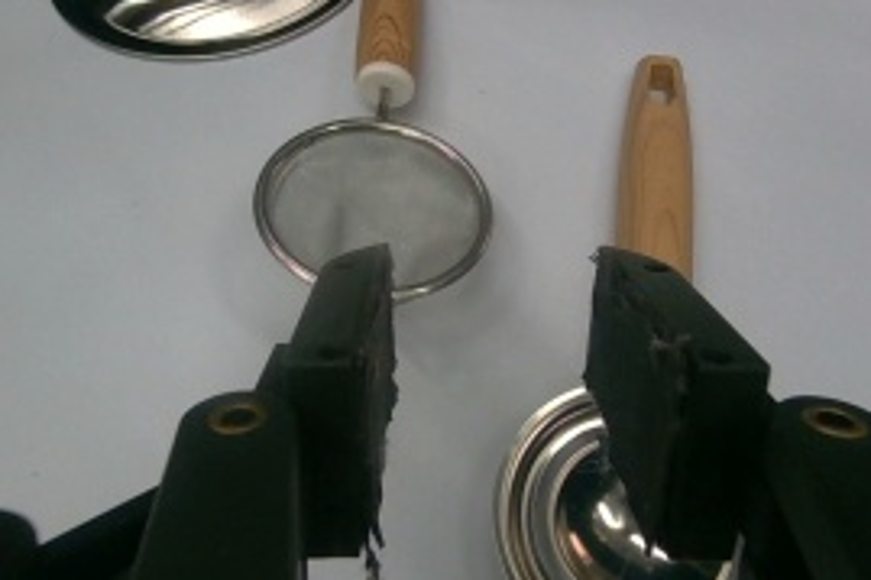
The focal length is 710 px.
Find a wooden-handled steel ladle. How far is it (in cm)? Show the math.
Pixel: (655, 163)
Opposite edges: (621, 164), (692, 167)
Span in the image = sqrt((692 - 621)**2 + (167 - 164)**2) = 71 px
True span ~ 2.3 cm
Depth = focal length * true span / span in the image = 710 * 2.3 / 71 = 23.0 cm
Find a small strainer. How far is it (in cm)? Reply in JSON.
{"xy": [373, 205], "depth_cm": 23.8}
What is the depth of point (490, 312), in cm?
21.9
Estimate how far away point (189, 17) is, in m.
0.285
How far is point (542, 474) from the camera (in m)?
0.183
